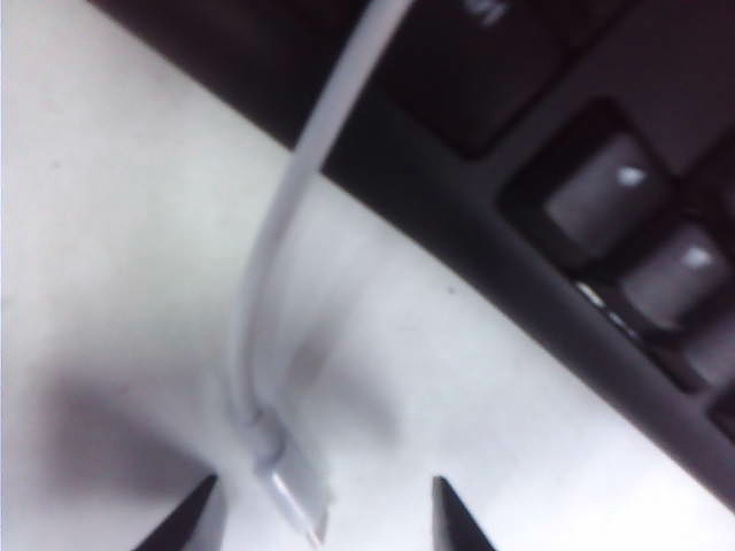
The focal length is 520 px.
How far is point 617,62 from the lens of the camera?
67mm

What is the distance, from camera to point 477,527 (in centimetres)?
8.2

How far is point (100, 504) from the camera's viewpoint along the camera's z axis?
0.099 m

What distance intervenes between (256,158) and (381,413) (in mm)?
54

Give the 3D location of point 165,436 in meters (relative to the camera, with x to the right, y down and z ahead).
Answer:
(-0.039, 0.029, 0.096)

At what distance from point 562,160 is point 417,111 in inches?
0.84

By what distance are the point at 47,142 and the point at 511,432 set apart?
0.324 feet

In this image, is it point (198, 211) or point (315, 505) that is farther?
point (315, 505)

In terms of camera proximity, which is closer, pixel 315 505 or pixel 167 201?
pixel 167 201

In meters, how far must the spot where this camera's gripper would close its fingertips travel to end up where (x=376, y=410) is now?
0.017

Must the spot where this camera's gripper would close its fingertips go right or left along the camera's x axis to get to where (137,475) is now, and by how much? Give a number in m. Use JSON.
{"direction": "left", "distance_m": 0.035}

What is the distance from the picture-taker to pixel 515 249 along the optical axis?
7.9 cm

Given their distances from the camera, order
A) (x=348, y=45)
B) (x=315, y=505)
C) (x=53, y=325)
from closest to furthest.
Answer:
(x=348, y=45)
(x=53, y=325)
(x=315, y=505)

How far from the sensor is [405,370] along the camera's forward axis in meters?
0.100

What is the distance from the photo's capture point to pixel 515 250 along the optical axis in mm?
80

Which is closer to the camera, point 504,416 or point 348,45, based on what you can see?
point 348,45

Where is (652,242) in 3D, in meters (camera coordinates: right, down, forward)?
(0.041, -0.005, 0.078)

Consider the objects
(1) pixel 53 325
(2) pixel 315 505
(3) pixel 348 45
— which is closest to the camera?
(3) pixel 348 45

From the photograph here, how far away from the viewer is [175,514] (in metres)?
0.083

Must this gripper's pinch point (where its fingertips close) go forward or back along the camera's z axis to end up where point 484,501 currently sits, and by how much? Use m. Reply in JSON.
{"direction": "forward", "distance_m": 0.023}

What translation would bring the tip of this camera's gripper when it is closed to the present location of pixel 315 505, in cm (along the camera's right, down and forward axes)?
(-0.3, 0.8, 1.1)

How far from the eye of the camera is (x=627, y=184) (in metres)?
0.073

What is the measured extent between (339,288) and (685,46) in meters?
0.061

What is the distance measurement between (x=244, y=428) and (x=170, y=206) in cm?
4.3

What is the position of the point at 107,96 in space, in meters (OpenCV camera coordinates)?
(-0.038, -0.025, 0.073)

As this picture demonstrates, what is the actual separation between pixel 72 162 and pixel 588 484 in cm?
12.3

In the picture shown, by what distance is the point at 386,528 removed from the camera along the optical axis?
0.115 m
